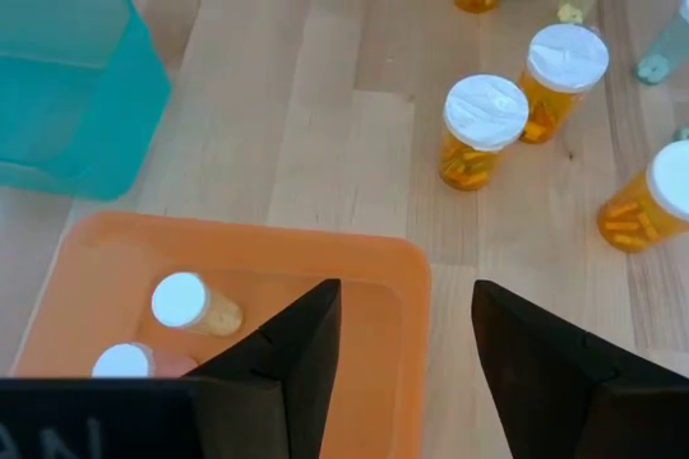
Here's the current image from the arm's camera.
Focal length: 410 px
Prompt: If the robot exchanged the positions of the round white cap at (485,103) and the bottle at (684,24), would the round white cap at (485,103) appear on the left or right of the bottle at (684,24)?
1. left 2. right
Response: 2.

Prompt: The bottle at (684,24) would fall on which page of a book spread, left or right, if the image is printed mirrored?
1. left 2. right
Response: 1.

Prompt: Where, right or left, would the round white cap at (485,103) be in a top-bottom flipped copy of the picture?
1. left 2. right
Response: 2.

